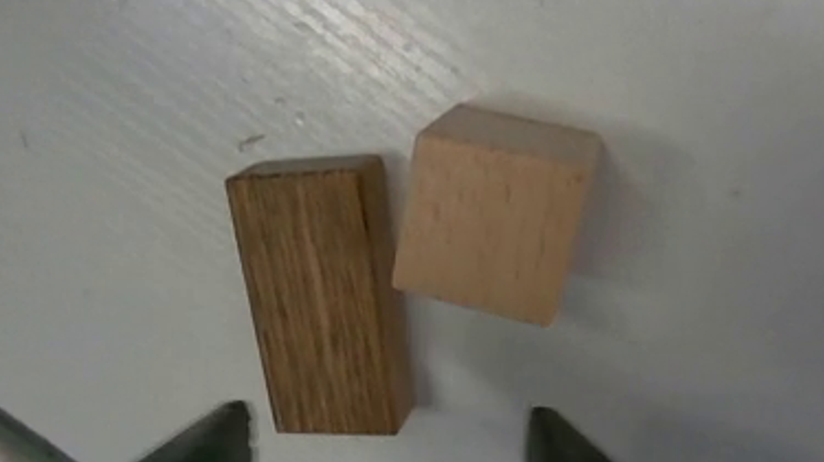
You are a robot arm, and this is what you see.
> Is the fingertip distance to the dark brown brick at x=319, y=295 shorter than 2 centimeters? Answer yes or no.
no
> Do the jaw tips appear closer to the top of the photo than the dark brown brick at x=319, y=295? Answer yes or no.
no
